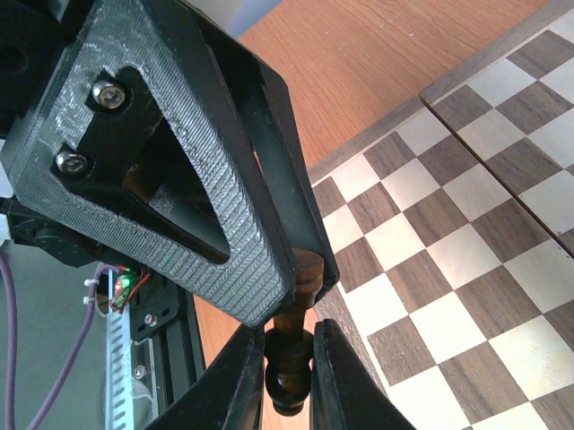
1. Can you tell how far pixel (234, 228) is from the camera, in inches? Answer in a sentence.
It's about 3.0 inches away.
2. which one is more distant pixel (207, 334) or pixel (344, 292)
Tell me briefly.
Looks like pixel (207, 334).
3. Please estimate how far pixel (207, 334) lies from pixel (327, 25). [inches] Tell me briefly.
Best guess: 14.2 inches.
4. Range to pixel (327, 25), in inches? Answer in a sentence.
The depth is 16.0 inches.
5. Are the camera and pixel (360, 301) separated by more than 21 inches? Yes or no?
No.
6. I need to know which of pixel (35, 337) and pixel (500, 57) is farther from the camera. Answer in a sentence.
Pixel (35, 337) is further away.
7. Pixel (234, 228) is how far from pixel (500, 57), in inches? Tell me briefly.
Estimated: 10.3 inches.
